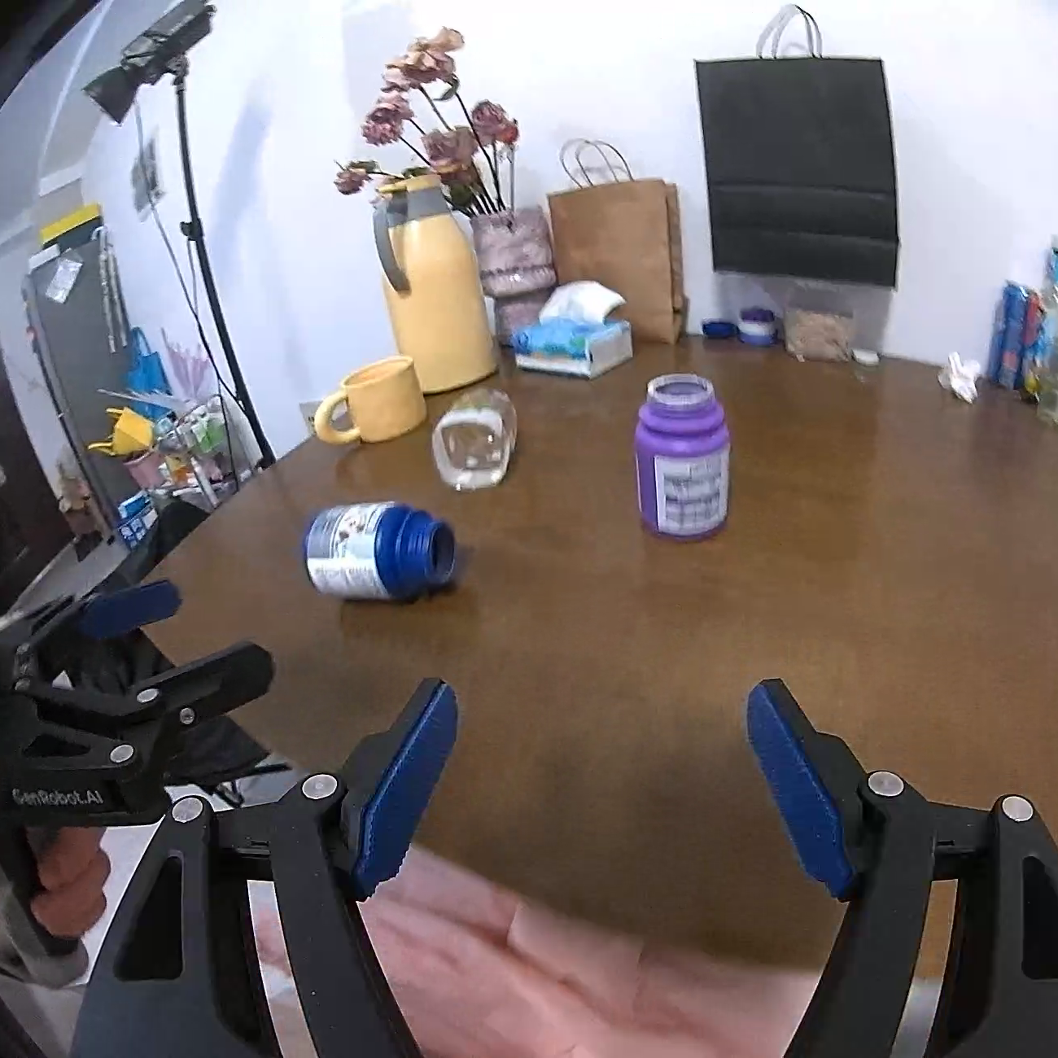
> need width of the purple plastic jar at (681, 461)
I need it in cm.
6.0 centimetres
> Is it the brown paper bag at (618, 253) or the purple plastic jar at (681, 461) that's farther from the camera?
The brown paper bag
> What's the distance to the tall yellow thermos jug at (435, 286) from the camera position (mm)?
554 millimetres
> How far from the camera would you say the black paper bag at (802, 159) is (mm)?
432 millimetres
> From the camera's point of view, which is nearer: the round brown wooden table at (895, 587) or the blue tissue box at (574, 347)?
The round brown wooden table
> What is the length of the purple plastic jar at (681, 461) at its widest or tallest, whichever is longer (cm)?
11.1 centimetres
